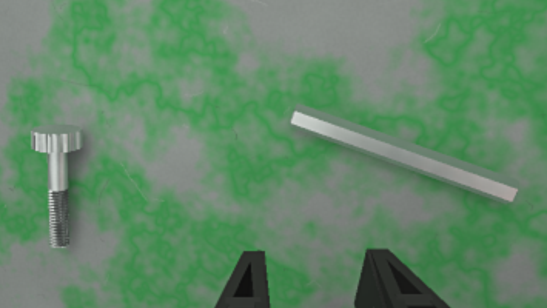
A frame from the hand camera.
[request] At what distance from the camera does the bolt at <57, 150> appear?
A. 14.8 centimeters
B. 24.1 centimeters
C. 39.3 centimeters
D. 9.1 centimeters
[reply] A.
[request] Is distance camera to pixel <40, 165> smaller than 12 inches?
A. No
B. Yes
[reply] B.
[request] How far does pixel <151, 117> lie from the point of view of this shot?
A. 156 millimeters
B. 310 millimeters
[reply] A.
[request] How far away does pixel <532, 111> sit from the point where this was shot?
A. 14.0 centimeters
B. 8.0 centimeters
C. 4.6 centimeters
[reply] A.
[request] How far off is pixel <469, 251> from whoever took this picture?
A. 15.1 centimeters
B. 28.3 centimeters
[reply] A.
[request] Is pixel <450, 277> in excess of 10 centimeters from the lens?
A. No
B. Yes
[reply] B.
